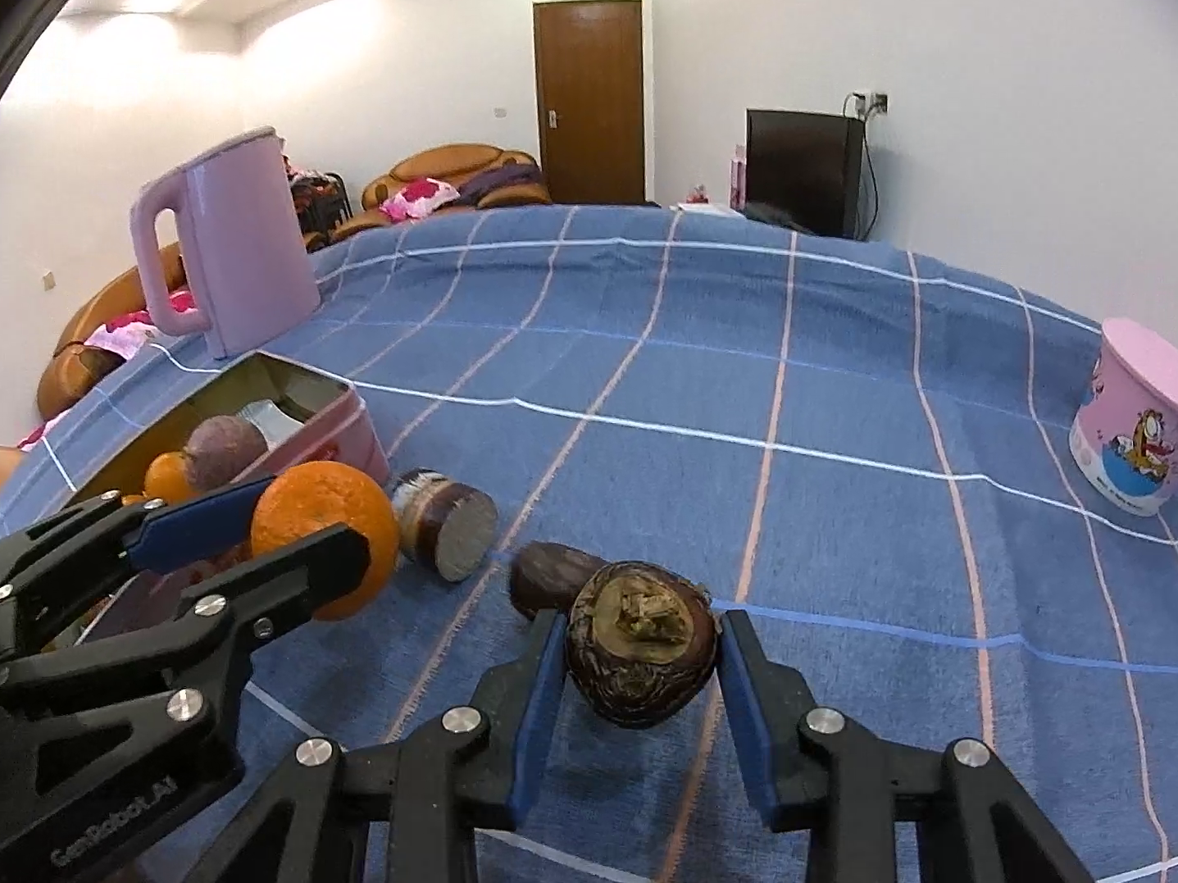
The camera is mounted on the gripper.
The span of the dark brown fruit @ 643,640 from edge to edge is 4 cm.
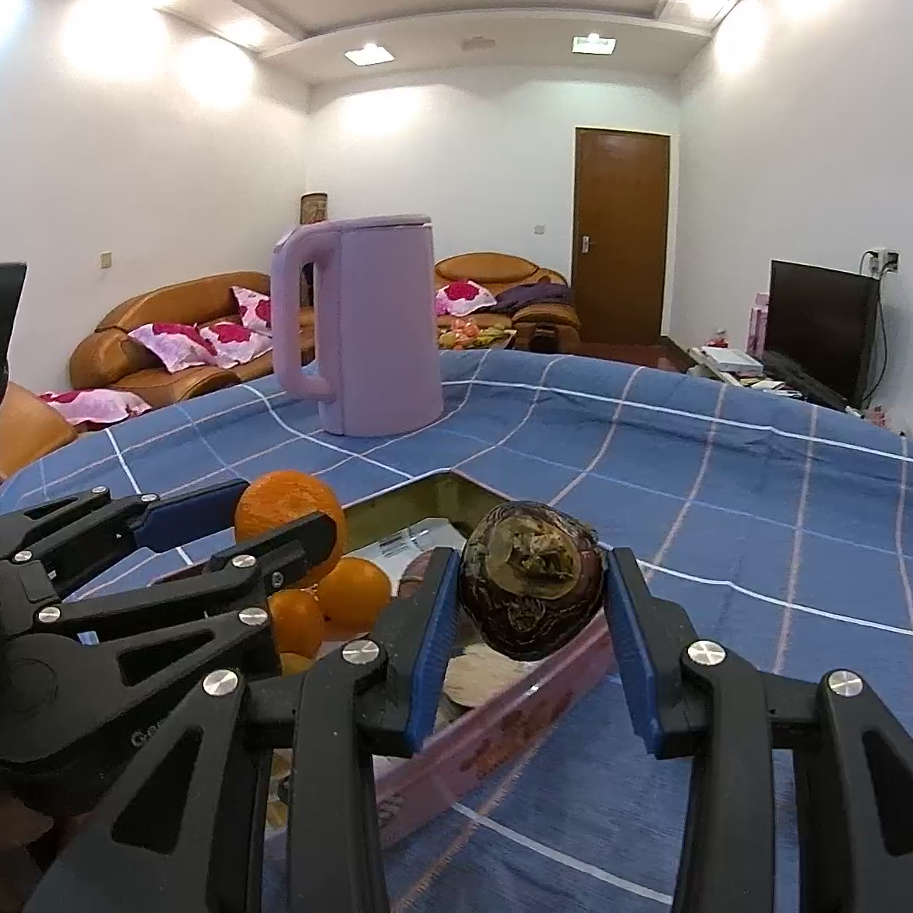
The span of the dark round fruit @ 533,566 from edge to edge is 4 cm.
